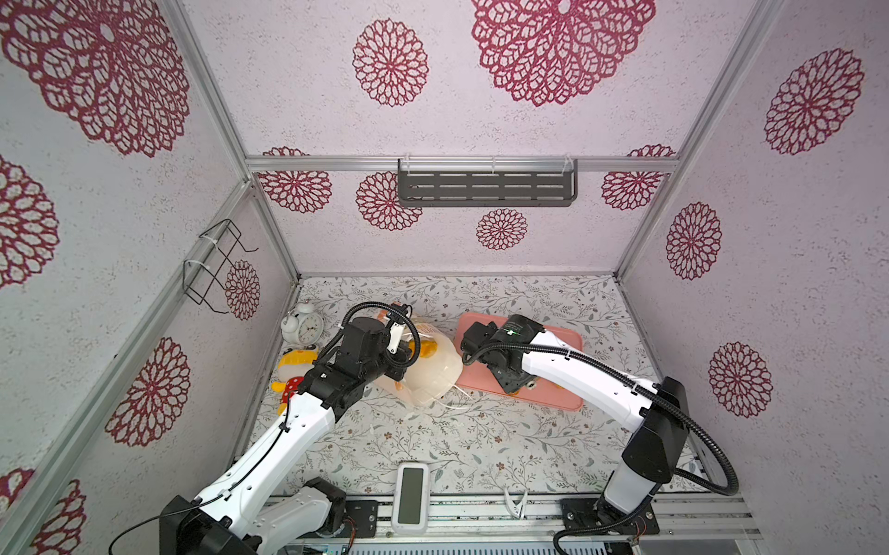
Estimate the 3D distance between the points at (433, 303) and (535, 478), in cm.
60.1
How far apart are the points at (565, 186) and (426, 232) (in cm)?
45.0
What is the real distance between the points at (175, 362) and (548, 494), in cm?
87.3
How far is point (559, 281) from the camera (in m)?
1.227
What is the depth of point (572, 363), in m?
0.505
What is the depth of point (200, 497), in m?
0.407
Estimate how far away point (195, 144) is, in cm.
78.1
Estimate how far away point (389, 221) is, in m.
1.117
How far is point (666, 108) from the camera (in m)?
0.854
